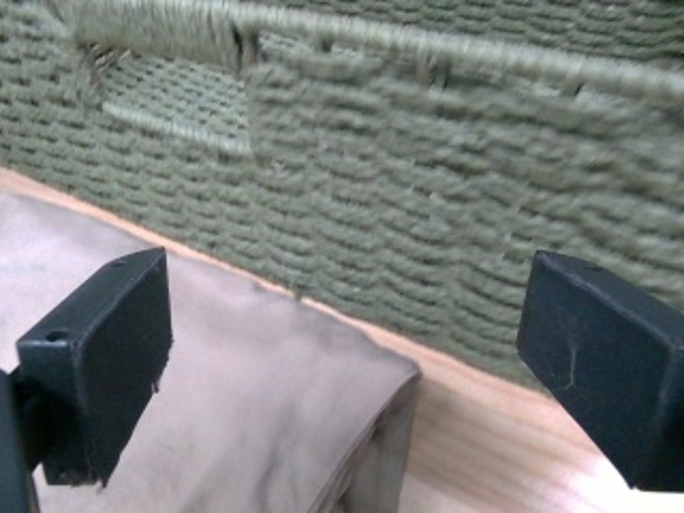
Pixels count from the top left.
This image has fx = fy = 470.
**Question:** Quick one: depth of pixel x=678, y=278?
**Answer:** Approximately 12.2 cm.

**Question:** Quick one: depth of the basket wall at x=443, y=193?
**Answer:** Approximately 13.6 cm.

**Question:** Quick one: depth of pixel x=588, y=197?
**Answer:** Approximately 11.8 cm.

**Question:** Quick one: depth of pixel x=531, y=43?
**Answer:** Approximately 33.7 cm.

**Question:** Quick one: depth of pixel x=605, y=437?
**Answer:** Approximately 7.7 cm.

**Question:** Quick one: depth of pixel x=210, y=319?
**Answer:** Approximately 18.5 cm.

